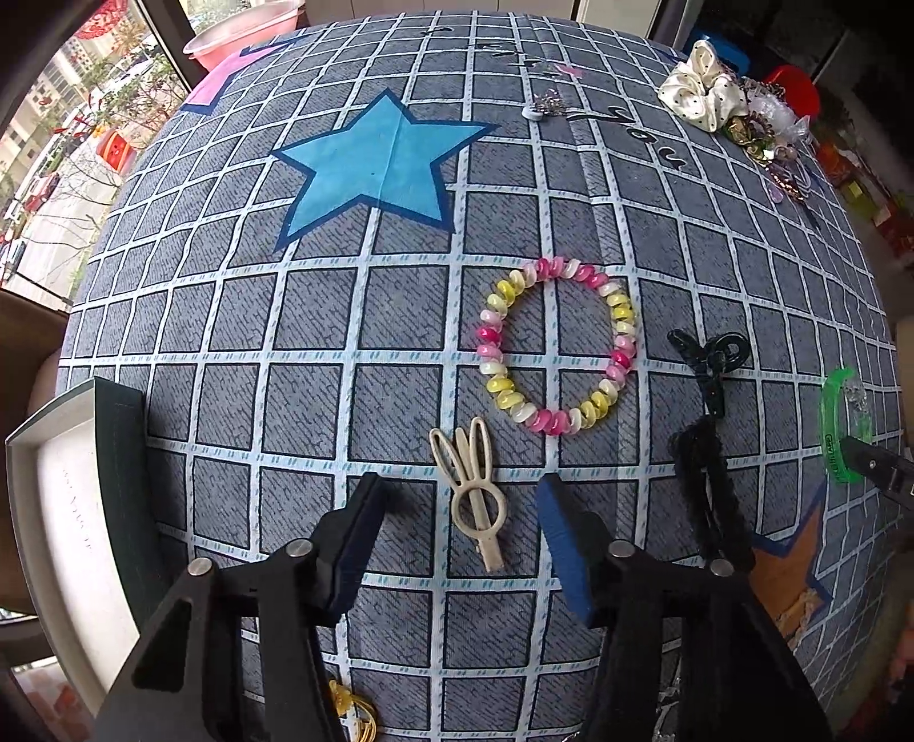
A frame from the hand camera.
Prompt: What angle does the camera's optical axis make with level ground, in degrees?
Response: 76°.

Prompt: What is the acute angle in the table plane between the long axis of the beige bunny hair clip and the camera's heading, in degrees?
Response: 11°.

